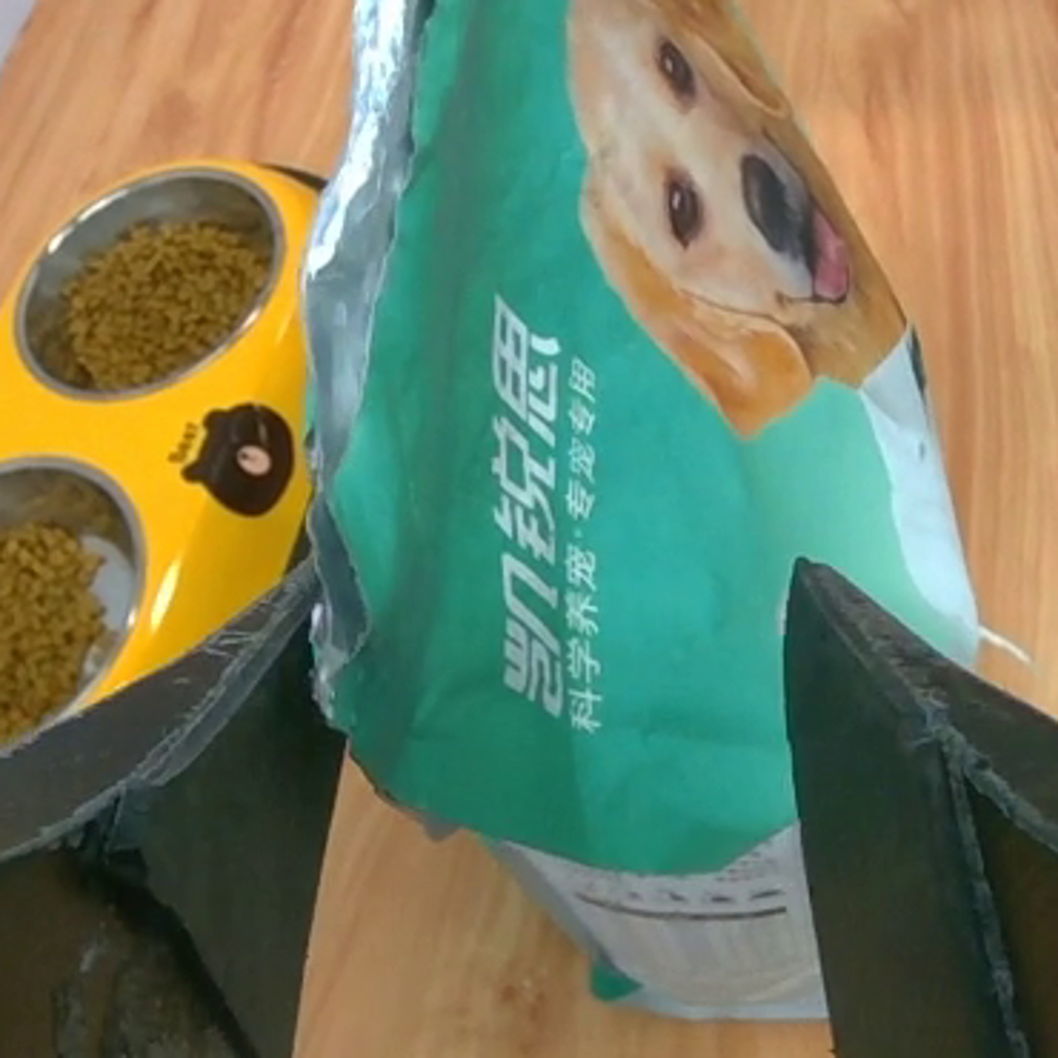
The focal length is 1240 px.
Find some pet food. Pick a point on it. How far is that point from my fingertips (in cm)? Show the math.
Where the fingertips would meet: at (568, 586), depth ≈ 14.9 cm
Pet food: at (158, 298), depth ≈ 61.1 cm
Forward = object depth - fingertip depth = 61.1 - 14.9 = 46.2 cm
Right of the fingertips ≈ -20.7 cm
Down from the fingertips ≈ -8.8 cm
Total distance = sqrt(forward^2 + right^2 + down^2) = sqrt(46.2^2 + (-20.7)^2 + (-8.8)^2) = 51.4 cm
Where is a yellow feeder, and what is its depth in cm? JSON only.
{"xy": [158, 464], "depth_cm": 53.0}
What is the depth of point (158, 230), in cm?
63.5
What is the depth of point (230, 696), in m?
0.098
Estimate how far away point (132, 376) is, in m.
0.597
